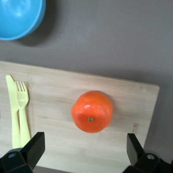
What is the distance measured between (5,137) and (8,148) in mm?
30

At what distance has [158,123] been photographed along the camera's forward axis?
291 millimetres

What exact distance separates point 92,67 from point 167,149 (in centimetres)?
25.0

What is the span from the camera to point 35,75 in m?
0.290

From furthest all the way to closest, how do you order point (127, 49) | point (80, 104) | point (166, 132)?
point (166, 132), point (127, 49), point (80, 104)

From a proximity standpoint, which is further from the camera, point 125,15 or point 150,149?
point 150,149

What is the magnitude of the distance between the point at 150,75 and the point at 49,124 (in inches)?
9.37

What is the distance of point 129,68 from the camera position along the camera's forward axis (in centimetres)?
27.5

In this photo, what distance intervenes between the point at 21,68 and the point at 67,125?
15.0 cm

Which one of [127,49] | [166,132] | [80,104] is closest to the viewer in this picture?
[80,104]

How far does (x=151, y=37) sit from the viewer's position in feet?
0.845

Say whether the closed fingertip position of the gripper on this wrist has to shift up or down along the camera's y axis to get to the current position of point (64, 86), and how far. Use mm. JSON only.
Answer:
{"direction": "up", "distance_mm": 64}

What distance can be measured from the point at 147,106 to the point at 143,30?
146mm

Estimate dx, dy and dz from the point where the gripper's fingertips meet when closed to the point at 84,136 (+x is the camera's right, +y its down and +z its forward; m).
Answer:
(-0.004, 0.046, 0.143)

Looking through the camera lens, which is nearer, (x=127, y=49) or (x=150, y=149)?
(x=127, y=49)

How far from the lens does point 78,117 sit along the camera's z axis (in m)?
0.241

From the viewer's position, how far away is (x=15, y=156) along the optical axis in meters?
0.106

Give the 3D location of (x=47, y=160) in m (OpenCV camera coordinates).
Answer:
(-0.092, 0.175, 0.334)

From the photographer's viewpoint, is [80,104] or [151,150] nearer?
[80,104]

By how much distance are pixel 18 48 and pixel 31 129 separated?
17.9 centimetres

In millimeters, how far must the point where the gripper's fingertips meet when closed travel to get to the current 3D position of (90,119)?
74

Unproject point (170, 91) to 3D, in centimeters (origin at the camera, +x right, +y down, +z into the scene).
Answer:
(17.0, 1.1, 27.4)

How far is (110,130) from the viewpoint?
29.6 cm

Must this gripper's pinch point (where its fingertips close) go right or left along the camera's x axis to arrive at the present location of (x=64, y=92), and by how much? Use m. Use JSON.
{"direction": "left", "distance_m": 0.045}

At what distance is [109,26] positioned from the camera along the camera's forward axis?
0.865 ft

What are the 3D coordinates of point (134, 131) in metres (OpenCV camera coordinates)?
(0.101, 0.094, 0.289)

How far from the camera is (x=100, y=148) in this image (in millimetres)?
310
